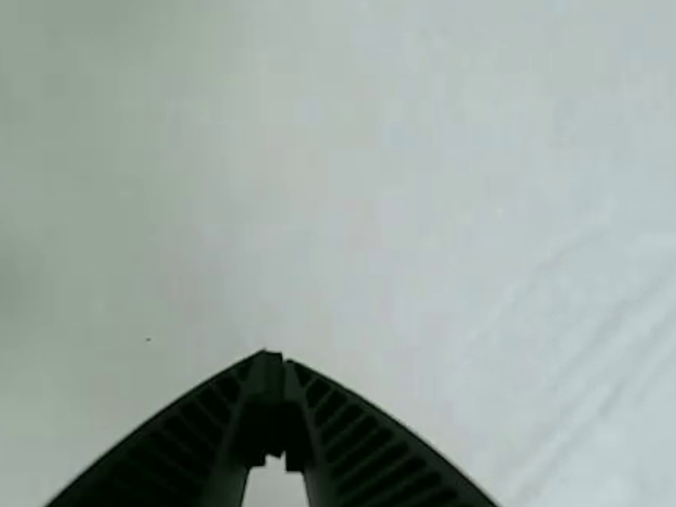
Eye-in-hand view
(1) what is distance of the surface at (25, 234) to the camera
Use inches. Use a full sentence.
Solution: In this image, the depth of the surface at (25, 234) is roughly 8.7 in.
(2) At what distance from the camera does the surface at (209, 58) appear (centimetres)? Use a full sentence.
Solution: From the lens, the surface at (209, 58) is about 21.2 cm away.
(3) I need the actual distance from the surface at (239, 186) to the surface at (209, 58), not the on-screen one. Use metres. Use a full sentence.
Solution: A straight line from the surface at (239, 186) to the surface at (209, 58) would be 0.038 m long.
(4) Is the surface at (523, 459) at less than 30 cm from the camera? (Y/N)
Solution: Y.
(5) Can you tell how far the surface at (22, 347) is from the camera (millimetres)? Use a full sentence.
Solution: The surface at (22, 347) lies at roughly 225 mm from the camera.
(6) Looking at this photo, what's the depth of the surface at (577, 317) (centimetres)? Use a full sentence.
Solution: Along the camera's viewing axis, the surface at (577, 317) is 21.9 cm out.
